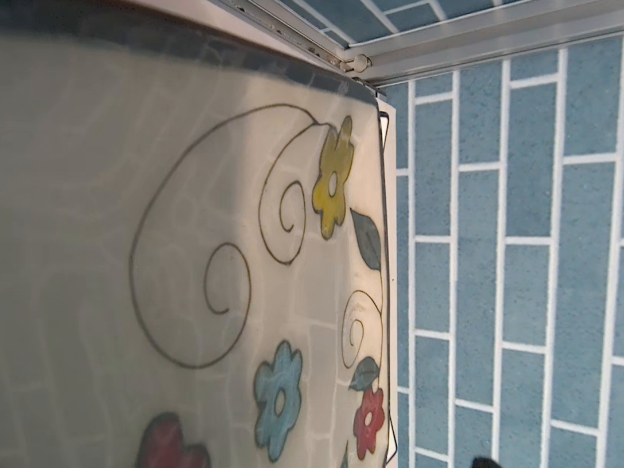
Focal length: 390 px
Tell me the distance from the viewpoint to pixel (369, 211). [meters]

Pixel (369, 211) sits about 0.208 m away.

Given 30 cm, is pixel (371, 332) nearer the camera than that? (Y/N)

Y.

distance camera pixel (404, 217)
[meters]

About 0.391 m from the camera.

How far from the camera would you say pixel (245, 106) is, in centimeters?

Around 11.9 cm.

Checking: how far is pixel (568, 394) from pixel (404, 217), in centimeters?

Approximately 20.4 cm.

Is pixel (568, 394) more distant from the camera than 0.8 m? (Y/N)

N.

